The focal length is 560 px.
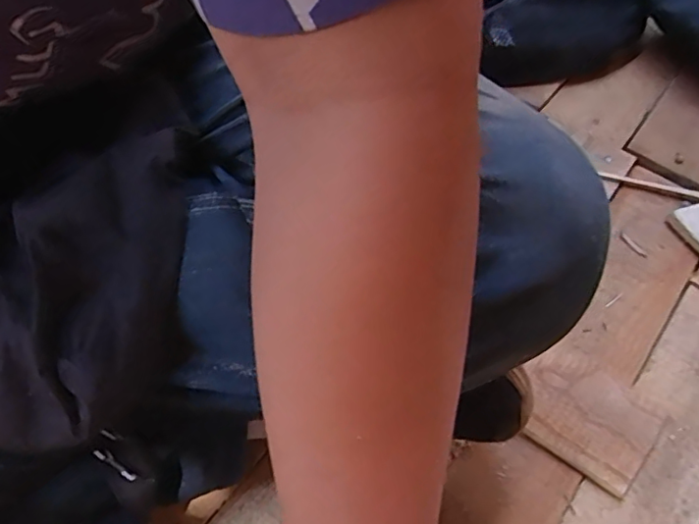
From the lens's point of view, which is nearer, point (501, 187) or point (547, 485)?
point (501, 187)

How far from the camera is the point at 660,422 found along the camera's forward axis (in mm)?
382

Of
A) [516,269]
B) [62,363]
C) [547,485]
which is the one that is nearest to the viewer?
[516,269]

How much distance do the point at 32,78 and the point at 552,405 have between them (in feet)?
1.179

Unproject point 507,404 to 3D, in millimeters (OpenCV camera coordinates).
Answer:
(92, 84, 332)

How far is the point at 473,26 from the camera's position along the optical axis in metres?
0.140

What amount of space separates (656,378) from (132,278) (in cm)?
37.2

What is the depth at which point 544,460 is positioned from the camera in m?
0.378

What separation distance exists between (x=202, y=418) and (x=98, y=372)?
0.276 ft

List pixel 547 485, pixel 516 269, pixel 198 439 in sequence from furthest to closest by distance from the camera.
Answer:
pixel 547 485
pixel 198 439
pixel 516 269

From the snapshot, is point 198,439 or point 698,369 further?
point 698,369

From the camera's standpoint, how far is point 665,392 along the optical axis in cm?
40.8

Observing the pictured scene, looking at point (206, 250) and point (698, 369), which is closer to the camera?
point (206, 250)

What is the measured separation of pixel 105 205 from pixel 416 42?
16.2 centimetres

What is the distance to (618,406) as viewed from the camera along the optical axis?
0.388 m

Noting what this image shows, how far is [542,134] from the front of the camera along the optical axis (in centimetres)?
22.7

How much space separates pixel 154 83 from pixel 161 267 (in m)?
0.103

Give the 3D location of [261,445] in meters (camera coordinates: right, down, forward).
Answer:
(-0.055, 0.115, 0.349)

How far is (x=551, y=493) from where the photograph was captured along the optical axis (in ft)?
1.204

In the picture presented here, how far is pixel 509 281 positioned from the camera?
205 mm

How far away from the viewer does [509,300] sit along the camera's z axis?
20.8 cm

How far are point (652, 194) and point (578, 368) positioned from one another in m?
0.198

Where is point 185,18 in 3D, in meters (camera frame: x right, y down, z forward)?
(-0.082, -0.120, 0.280)
